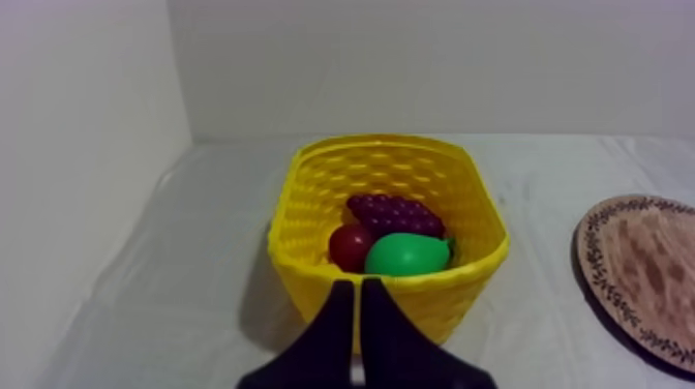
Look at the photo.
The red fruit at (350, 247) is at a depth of 392 millimeters.
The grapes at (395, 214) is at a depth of 418 millimeters.
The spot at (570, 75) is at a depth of 612 millimeters.
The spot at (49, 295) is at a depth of 329 millimeters.
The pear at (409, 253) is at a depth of 346 millimeters.
